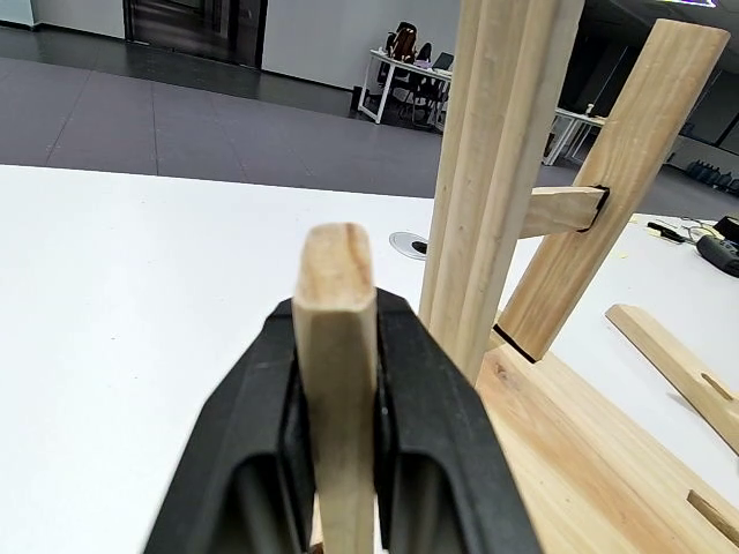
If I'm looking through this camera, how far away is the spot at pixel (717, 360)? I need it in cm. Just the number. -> 39.2
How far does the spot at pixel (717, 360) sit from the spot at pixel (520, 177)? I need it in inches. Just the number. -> 17.6
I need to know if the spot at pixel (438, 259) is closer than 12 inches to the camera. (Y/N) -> Y
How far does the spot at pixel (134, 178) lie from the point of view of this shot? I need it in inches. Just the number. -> 14.6
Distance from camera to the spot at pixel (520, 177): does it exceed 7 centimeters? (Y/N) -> Y
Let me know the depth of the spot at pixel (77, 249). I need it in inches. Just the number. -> 10.4
